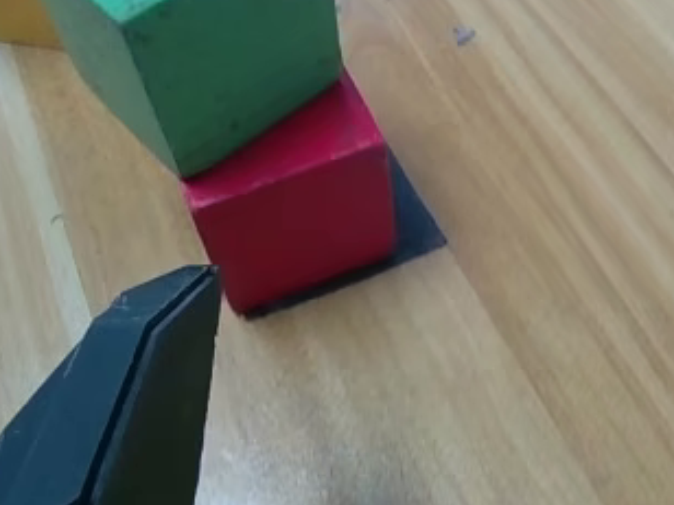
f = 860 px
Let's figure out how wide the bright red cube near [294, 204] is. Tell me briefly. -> Somewhere near 4.1 cm.
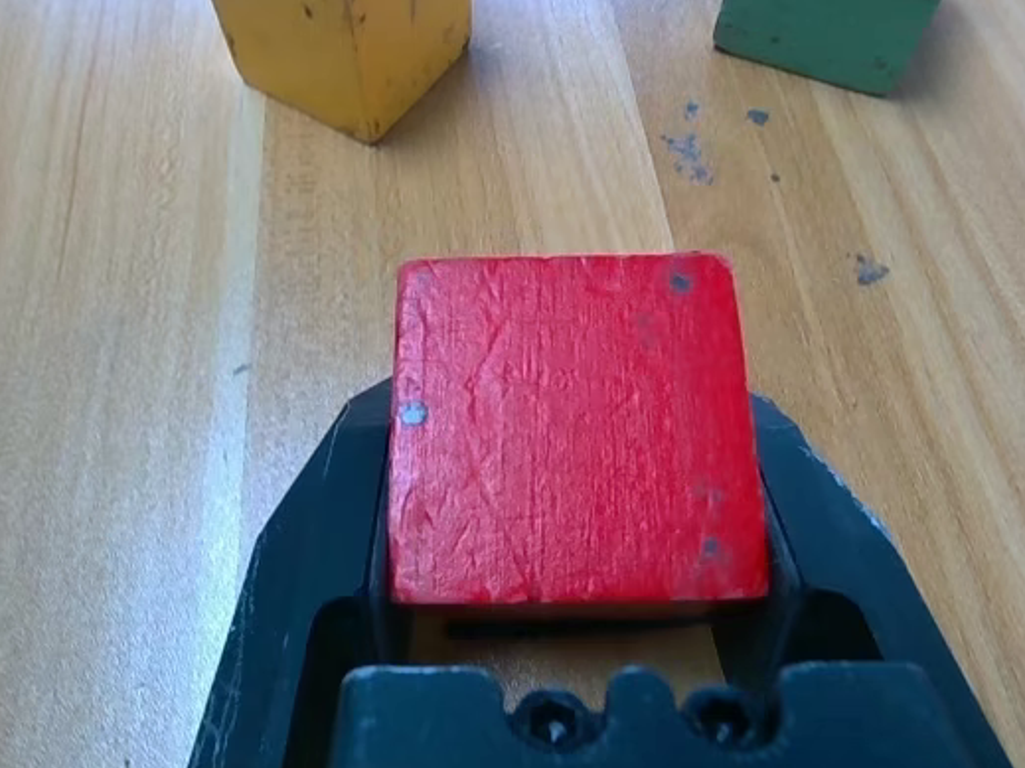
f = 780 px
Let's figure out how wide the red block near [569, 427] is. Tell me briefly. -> Somewhere near 3.7 cm.
